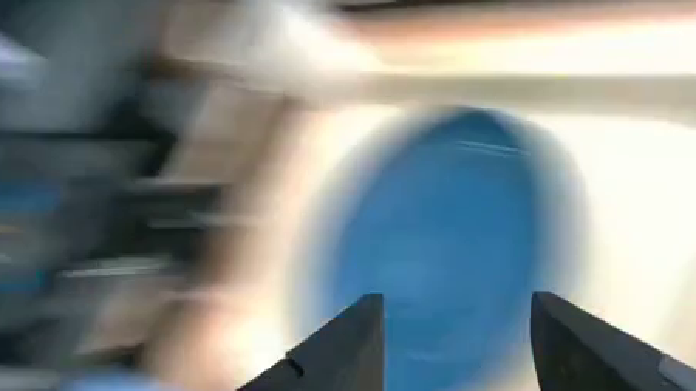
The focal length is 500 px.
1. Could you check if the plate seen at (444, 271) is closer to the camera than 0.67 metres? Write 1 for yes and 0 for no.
1
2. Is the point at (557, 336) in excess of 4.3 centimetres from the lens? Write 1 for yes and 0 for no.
1
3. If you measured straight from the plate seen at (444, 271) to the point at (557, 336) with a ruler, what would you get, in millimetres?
292 millimetres
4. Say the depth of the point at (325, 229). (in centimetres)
48.6 centimetres
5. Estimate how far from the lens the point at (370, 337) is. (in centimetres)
8.1 centimetres
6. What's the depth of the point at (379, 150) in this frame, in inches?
18.8 inches
